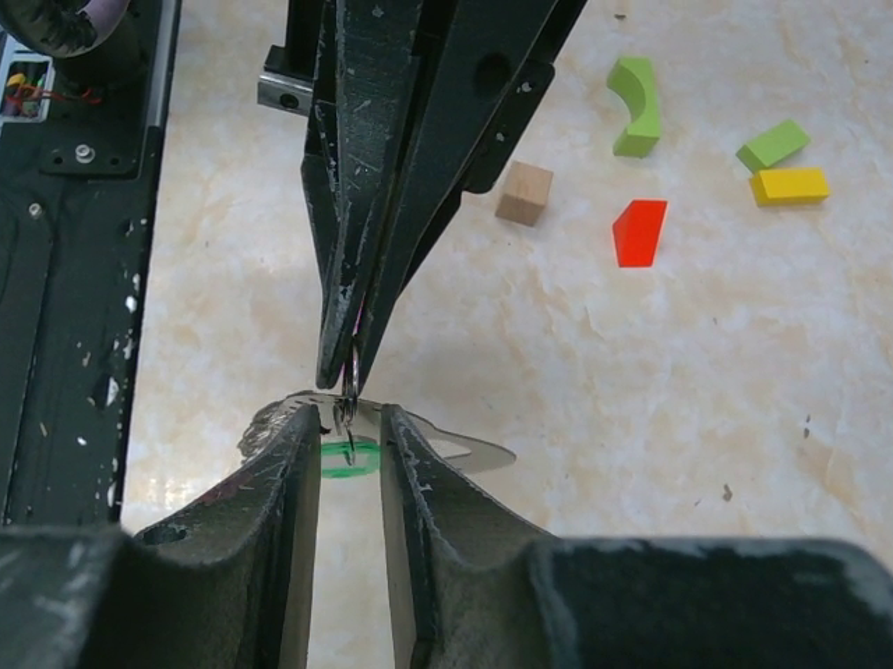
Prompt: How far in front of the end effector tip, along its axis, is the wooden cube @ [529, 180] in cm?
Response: 27.5 cm.

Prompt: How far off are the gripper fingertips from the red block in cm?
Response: Estimated at 34.8 cm.

